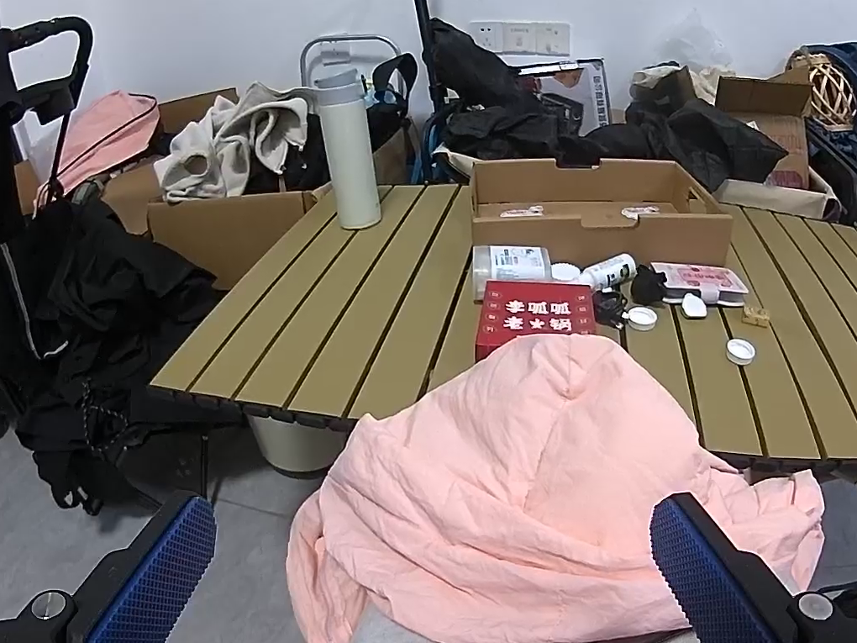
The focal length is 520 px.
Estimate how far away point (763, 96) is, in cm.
72.0
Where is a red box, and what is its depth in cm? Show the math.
Location: (516, 309)
Opposite edges: (481, 321), (595, 321)
Apparent span = 595 - 481 = 114 px
Physical span ≈ 10.4 cm
Depth = focal length · physical span / apparent span = 520 · 10.4 / 114 = 47.4 cm
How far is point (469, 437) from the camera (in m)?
0.336
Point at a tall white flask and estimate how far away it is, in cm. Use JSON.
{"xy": [339, 97], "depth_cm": 60.0}
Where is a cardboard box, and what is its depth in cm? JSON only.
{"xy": [618, 226], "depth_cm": 53.7}
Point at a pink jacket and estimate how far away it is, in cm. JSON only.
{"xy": [492, 514], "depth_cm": 27.9}
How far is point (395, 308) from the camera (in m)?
0.551
